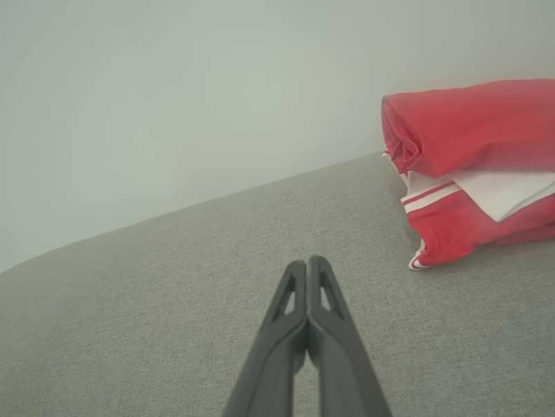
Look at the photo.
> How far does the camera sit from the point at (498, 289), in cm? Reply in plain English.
The z-distance from the camera to the point at (498, 289) is 22.1 centimeters.
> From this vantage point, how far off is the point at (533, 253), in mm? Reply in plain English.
Measured from the camera, the point at (533, 253) is 236 millimeters away.
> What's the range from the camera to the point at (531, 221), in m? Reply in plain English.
The distance between the lens and the point at (531, 221) is 0.230 meters.
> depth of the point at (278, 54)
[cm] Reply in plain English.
Along the camera's viewing axis, the point at (278, 54) is 61.2 centimeters out.
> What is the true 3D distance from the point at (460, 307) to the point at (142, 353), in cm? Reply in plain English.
The real-world distance between the point at (460, 307) and the point at (142, 353) is approximately 26.3 centimeters.
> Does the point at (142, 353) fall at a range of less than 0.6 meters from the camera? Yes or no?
Yes
